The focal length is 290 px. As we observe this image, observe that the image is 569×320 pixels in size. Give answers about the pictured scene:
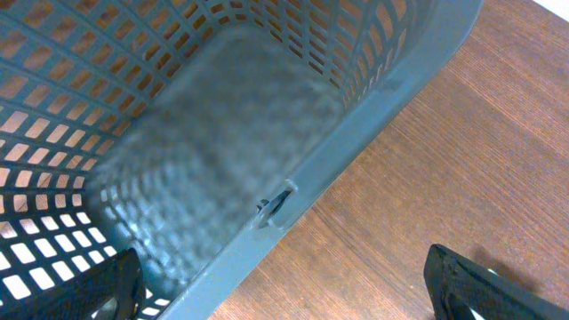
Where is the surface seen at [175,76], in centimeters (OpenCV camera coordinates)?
(-15.7, -12.1, 41.1)

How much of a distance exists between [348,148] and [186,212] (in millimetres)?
324

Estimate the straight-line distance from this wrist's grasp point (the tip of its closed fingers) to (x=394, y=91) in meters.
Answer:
0.089

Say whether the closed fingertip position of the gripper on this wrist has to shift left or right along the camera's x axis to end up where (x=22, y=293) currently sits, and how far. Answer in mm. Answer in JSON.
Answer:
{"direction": "left", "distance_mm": 245}

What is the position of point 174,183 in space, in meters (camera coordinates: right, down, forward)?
(-0.155, 0.032, 0.403)

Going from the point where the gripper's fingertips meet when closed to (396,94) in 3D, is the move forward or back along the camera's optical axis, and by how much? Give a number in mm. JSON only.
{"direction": "forward", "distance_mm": 35}

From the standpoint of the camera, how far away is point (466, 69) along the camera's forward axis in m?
0.395

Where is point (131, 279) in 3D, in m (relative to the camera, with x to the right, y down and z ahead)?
(-0.049, 0.038, 0.091)

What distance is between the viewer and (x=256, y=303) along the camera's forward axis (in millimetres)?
398

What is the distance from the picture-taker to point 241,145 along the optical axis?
1.305 ft

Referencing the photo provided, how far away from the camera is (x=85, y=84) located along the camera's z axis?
322 mm

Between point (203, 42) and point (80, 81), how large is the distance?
0.544 ft

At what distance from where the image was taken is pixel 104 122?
37.4 centimetres

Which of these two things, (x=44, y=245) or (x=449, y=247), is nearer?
(x=44, y=245)

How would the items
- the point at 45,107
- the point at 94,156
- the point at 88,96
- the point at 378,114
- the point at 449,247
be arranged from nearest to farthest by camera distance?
the point at 378,114 < the point at 45,107 < the point at 88,96 < the point at 449,247 < the point at 94,156

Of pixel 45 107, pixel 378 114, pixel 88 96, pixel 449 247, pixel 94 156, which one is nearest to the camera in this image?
pixel 378 114

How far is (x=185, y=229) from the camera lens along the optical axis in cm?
39.3

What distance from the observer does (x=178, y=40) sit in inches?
14.83

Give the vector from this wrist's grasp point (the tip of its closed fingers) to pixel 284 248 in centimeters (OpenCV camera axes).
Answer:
(0.0, 8.8, 30.6)

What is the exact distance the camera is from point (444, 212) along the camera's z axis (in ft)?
1.235

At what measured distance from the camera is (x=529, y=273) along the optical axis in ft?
1.157

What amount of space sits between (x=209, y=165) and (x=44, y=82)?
0.646 feet

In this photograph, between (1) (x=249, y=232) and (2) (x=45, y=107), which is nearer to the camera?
(1) (x=249, y=232)

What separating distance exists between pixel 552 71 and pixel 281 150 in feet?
1.227

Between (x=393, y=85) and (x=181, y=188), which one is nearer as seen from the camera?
(x=393, y=85)

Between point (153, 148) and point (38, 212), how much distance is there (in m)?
0.151

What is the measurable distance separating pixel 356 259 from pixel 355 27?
284 mm
